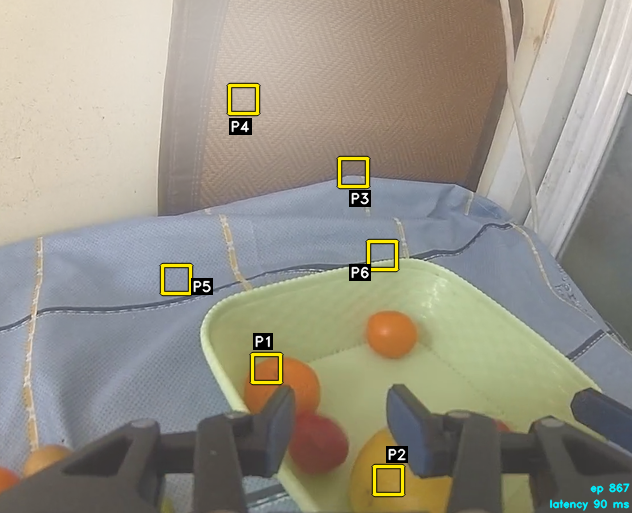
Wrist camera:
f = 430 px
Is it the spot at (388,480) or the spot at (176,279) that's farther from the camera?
The spot at (176,279)
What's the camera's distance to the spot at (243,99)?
12.7 inches
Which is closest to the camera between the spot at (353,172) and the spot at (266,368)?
The spot at (266,368)
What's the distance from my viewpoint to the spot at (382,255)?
14.5 inches
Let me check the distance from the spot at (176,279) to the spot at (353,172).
8.3 inches
